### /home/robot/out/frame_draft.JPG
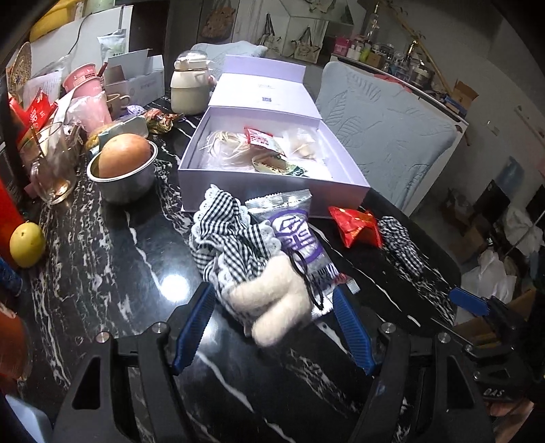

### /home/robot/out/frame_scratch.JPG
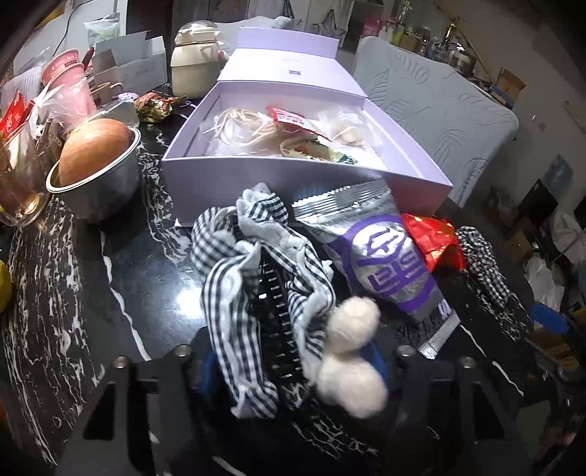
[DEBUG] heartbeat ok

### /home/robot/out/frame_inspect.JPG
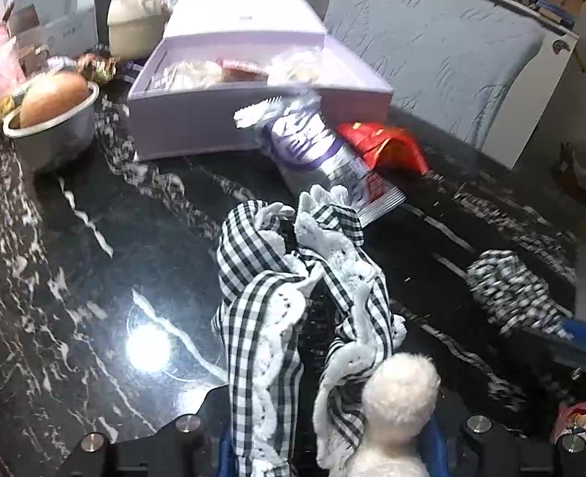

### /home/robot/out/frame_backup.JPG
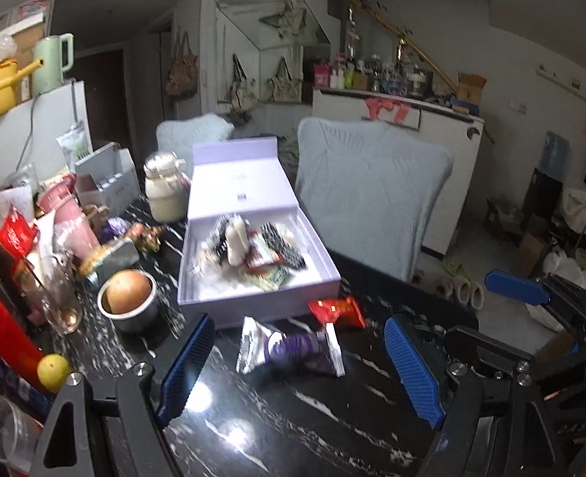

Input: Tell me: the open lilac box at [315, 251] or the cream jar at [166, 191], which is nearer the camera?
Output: open lilac box
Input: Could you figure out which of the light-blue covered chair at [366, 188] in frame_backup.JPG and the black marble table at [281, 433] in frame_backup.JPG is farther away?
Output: light-blue covered chair
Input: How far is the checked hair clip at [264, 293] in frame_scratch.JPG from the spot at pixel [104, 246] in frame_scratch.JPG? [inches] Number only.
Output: 5.7
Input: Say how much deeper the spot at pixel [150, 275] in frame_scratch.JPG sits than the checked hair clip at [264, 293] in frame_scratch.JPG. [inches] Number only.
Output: 1.5
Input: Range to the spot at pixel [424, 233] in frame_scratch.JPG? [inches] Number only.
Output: 6.0
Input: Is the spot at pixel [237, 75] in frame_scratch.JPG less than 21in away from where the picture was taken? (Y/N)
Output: Y
